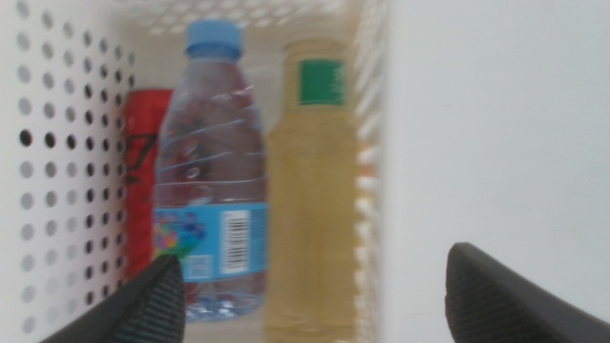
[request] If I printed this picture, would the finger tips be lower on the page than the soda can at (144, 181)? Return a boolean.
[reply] True
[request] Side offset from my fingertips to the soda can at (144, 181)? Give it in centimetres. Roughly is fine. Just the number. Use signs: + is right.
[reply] -11
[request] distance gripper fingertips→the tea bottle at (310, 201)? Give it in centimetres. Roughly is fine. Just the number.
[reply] 13
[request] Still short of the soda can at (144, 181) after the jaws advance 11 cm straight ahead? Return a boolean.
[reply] True
